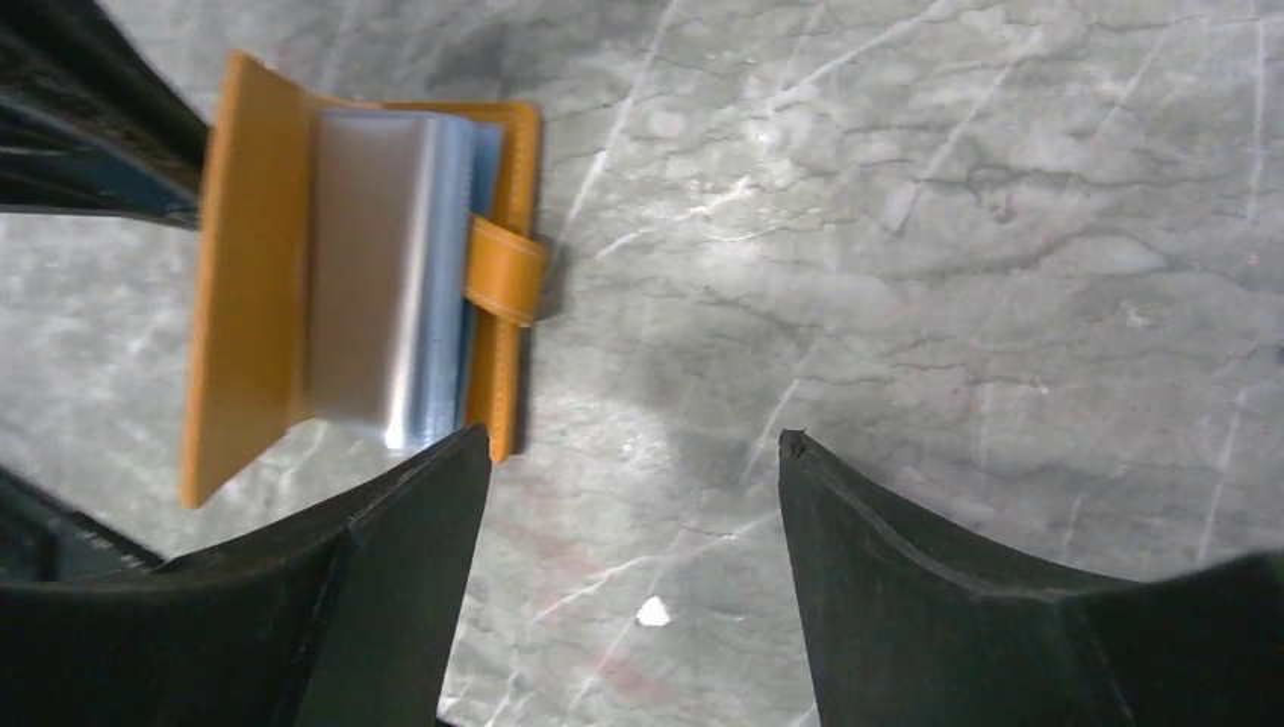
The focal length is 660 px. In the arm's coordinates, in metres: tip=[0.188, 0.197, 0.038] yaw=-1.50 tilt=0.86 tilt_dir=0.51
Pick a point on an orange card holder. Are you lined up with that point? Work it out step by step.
Orange card holder: pixel (247, 379)
Going straight down, the gripper lands at: (682, 418)
Offset right in the picture ≈ -0.092 m
Offset up in the picture ≈ 0.013 m
Picture right, in the arm's axes = (cos(yaw), sin(yaw)) = (cos(-1.50), sin(-1.50)) = (0.071, -0.997)
Picture up, in the arm's axes = (-sin(yaw), cos(yaw)) = (0.997, 0.071)
Move = offset right × picture right + offset up × picture up = -0.092 × (0.071, -0.997) + 0.013 × (0.997, 0.071) = (0.006, 0.093) m
Target = tip + move = (0.188, 0.197) + (0.006, 0.093) = (0.194, 0.290) m
Length of the move = √(0.006² + 0.093²) = 0.093 m
Lined up (within 0.02 m)? 0.093 ≥ 0.02, so no
